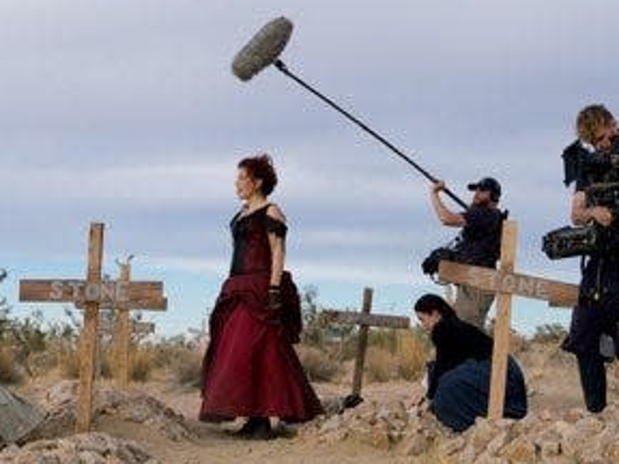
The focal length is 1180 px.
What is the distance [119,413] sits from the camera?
9290 millimetres

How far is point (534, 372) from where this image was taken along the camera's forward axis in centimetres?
1512

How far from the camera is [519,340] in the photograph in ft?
60.5

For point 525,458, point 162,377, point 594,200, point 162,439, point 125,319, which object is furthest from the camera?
point 162,377

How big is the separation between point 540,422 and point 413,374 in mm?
9447

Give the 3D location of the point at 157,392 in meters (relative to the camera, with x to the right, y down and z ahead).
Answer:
(-1.84, 1.94, 14.40)

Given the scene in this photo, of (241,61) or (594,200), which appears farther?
(241,61)

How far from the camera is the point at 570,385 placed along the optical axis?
13.8 metres

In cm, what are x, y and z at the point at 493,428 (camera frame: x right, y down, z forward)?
(102, 109, 669)

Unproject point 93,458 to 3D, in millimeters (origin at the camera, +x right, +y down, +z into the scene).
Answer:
(-1172, 1226, 6433)

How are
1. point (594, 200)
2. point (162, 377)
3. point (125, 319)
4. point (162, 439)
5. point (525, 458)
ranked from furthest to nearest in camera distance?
point (162, 377) > point (125, 319) > point (162, 439) > point (594, 200) > point (525, 458)

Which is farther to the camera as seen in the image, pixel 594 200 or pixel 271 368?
pixel 271 368

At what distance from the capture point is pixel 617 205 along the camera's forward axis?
7.28 meters

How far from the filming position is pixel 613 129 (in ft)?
24.4

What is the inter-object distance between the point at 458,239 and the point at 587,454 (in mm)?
3797

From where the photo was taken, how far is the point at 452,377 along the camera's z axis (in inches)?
328

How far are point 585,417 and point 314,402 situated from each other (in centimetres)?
330

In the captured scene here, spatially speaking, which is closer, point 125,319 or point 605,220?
point 605,220

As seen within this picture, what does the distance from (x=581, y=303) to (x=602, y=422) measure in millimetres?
1524

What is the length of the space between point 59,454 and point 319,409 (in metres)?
3.31

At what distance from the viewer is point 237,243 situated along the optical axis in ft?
29.9

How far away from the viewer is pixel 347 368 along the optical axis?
1665cm

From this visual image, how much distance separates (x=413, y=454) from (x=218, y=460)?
4.67 ft
